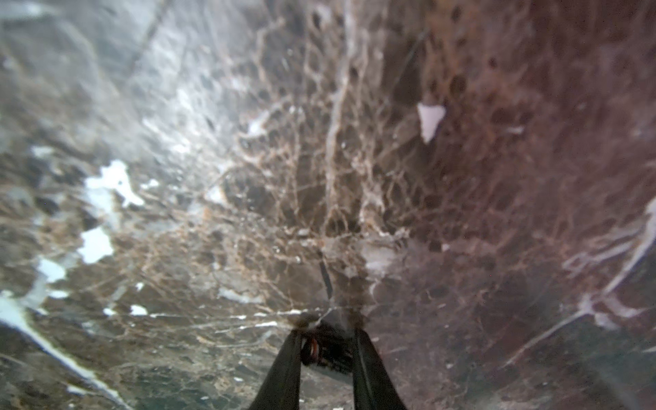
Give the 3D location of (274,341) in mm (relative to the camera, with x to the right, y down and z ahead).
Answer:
(-21, 51, 96)

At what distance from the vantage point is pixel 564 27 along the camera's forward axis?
0.046 meters

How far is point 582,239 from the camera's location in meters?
0.073

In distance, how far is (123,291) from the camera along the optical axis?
0.079 metres

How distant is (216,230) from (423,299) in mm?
75

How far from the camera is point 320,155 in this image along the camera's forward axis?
5.7 centimetres

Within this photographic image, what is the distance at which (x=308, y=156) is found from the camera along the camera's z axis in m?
0.057

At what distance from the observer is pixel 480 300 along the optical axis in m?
0.087

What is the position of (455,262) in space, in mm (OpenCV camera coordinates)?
(43, 16, 77)

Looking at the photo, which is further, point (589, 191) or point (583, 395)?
point (583, 395)

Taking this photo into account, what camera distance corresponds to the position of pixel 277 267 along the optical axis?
0.248ft

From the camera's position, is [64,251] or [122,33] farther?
[64,251]

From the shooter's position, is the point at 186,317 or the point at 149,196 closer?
the point at 149,196

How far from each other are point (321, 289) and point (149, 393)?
0.111 metres

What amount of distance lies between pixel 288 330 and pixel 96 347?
3.17 inches

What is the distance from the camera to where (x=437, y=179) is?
2.42 inches

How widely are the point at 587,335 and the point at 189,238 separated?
166 mm
